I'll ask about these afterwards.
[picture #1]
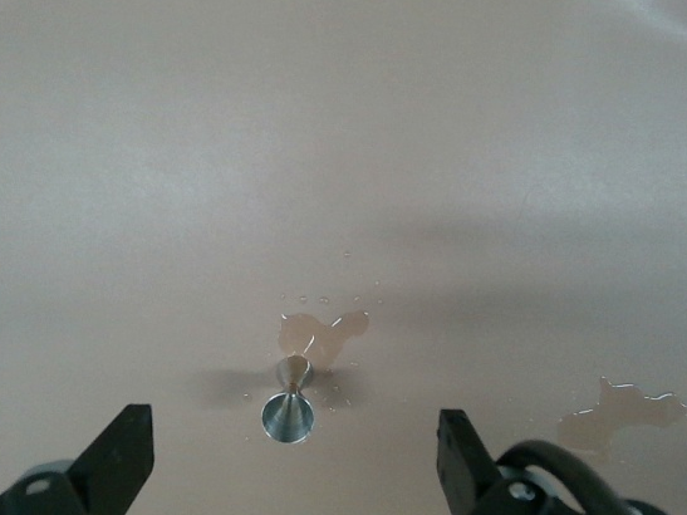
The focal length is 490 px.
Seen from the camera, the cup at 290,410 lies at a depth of 446 mm.
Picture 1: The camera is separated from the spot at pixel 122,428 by 131 mm.
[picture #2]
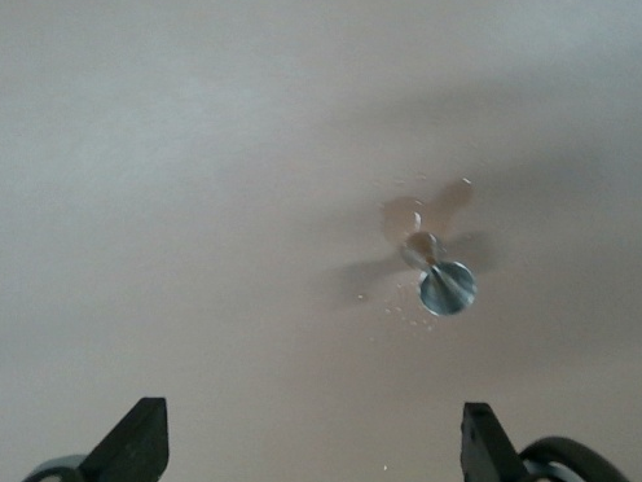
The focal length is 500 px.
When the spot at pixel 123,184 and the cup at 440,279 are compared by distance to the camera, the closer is the cup at 440,279.
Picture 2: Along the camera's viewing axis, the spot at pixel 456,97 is 483 mm out.
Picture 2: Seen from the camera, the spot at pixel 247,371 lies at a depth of 565 mm.
